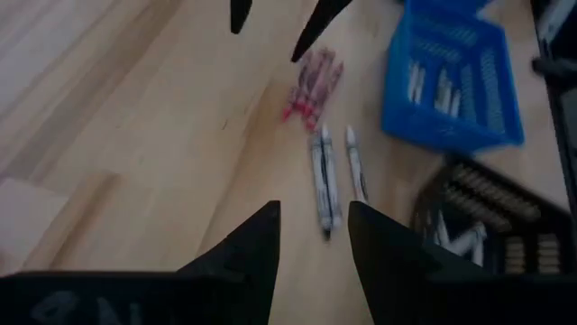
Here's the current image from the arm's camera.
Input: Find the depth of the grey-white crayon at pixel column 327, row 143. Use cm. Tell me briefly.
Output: 25.9 cm.
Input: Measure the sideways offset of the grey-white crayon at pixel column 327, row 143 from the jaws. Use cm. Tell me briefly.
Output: 2.2 cm to the right, roughly.
